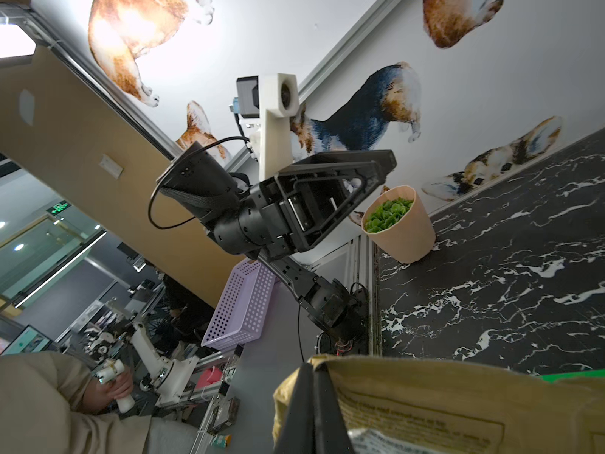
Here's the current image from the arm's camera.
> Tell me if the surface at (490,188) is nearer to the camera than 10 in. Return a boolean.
False
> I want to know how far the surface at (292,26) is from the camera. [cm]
52.9 cm.
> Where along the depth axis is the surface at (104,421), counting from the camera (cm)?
81.1 cm.
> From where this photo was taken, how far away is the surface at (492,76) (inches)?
19.9 in.
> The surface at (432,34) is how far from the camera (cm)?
48.9 cm.
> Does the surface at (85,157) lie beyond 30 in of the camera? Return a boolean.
True
